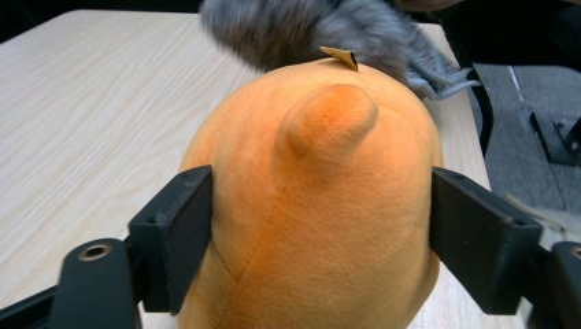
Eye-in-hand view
**Question:** Depth estimate for point column 539, row 291, please. In centimeters, please.
**Answer:** 6.2cm.

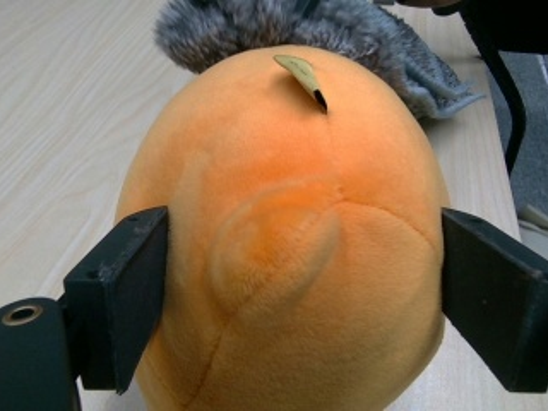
**Question:** Depth estimate for point column 283, row 136, please. In centimeters, please.
**Answer:** 8.0cm.

